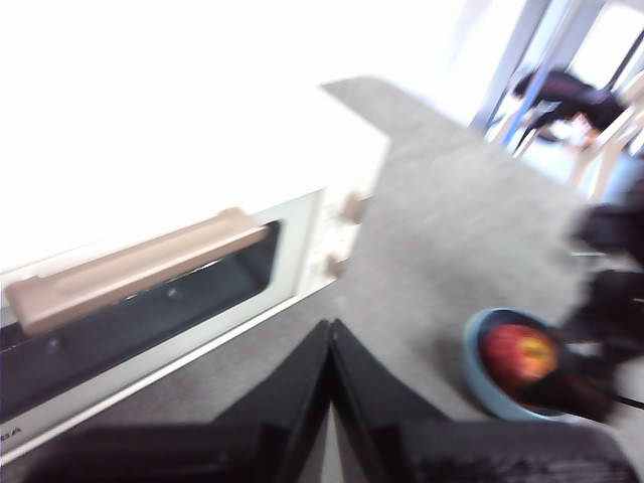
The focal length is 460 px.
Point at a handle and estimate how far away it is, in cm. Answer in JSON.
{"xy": [45, 302], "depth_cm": 21.7}
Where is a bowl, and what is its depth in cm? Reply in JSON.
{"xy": [486, 389], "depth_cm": 43.2}
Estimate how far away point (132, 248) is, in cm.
25.1
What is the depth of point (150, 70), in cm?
36.9
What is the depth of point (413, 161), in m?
0.762
